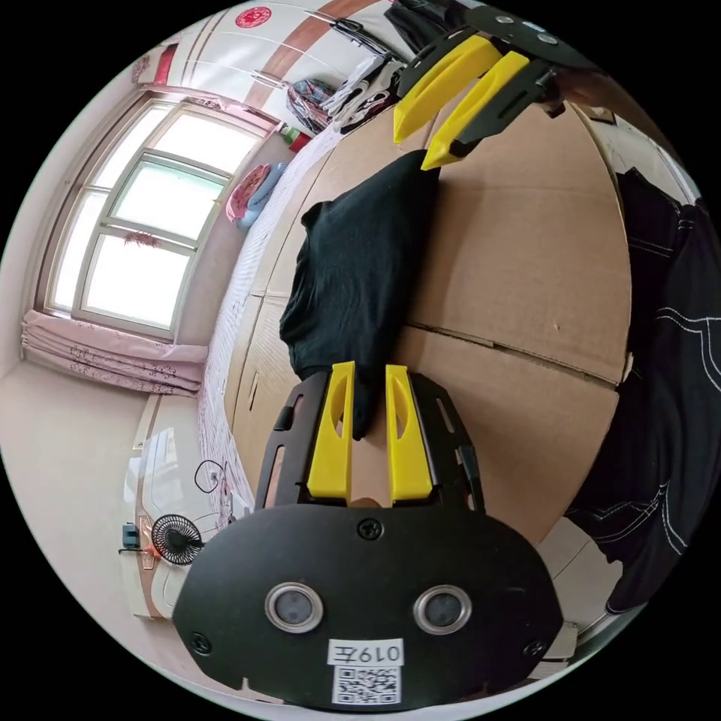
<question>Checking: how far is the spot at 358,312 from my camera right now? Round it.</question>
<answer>9 inches, roughly.</answer>
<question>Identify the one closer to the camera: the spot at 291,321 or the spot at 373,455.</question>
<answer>Looks like the spot at 373,455.</answer>
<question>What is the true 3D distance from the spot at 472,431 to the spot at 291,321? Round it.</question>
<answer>Around 12 inches.</answer>
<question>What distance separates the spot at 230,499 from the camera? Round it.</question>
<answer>Roughly 25 inches from the viewpoint.</answer>
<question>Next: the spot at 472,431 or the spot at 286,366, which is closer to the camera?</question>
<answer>The spot at 472,431 is the nearer one.</answer>
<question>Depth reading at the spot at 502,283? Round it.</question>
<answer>The camera is 6 inches from the spot at 502,283.</answer>
